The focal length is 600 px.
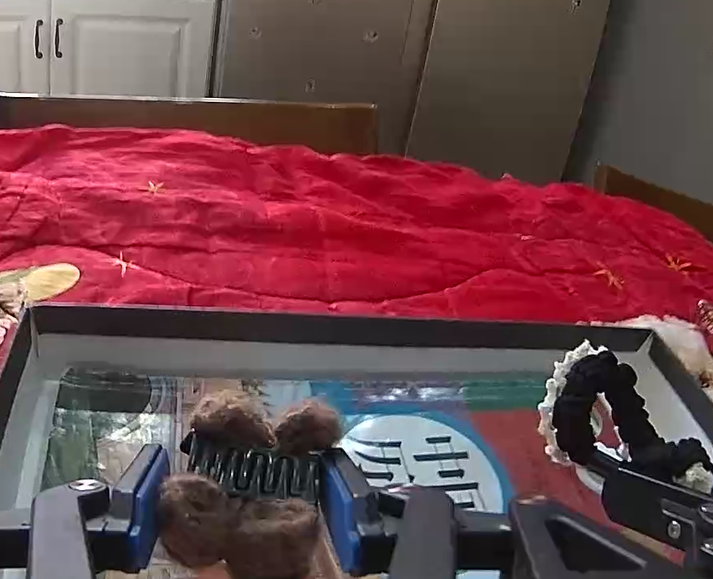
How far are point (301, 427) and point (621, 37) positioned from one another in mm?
1563

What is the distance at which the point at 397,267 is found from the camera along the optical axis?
37.5cm

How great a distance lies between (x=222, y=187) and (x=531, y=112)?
1.196 meters

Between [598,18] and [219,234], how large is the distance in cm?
135.2

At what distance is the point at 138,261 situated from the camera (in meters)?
0.325

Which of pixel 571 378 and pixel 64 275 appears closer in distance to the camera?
pixel 571 378

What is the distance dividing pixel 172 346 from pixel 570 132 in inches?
57.50

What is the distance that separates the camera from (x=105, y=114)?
1.904 ft

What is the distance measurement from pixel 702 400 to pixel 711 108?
3.678ft

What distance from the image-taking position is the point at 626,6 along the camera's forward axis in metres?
1.314

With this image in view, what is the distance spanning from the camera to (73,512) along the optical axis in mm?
84

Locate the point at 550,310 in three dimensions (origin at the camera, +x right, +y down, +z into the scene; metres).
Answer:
(0.129, 0.013, 0.381)

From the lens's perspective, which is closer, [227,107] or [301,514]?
[301,514]

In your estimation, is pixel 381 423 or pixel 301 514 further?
pixel 381 423

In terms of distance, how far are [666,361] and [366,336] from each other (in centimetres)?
17.4

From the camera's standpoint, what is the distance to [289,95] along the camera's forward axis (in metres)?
1.270

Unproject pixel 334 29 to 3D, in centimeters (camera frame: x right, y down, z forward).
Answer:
(-2.9, -56.3, 121.2)

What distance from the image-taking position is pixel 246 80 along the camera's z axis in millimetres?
1235

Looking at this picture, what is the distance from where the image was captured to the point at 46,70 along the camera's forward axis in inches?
55.58

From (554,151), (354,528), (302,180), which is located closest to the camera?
(354,528)

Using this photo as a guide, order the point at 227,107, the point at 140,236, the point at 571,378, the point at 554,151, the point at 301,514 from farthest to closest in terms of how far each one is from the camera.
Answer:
the point at 554,151
the point at 227,107
the point at 140,236
the point at 571,378
the point at 301,514

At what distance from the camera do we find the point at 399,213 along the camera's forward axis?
1.472ft

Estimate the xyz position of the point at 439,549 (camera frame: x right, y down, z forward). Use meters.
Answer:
(0.014, 0.038, 0.082)
